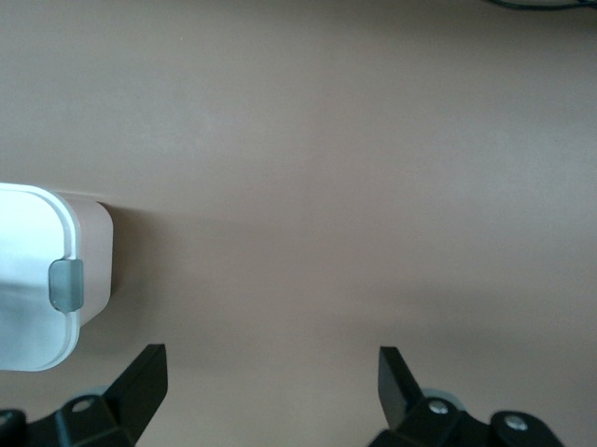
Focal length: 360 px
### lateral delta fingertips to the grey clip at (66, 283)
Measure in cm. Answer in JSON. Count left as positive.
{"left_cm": 27.5}

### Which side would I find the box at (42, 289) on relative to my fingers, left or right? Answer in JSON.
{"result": "left"}

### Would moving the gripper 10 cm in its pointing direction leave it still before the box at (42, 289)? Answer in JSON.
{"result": true}

